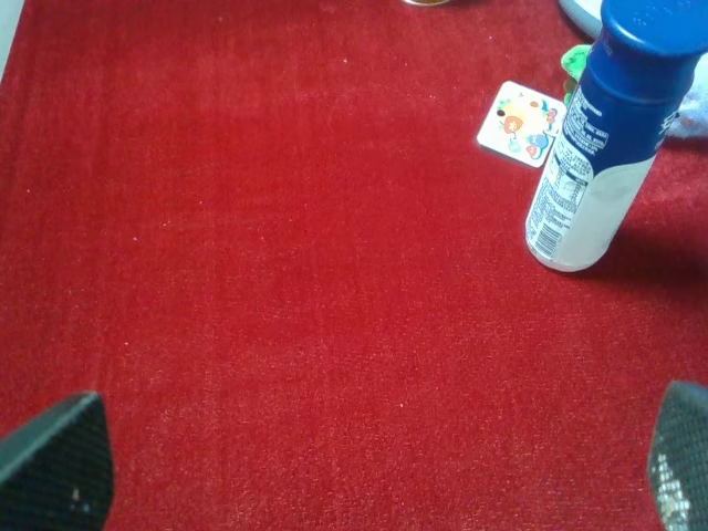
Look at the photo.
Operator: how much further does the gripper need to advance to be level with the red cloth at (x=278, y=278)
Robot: 28.1 centimeters
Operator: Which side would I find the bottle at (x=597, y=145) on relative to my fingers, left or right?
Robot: right
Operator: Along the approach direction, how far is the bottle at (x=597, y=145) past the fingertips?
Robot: 21.8 centimeters
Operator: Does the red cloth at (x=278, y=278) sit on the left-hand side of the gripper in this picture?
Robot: yes
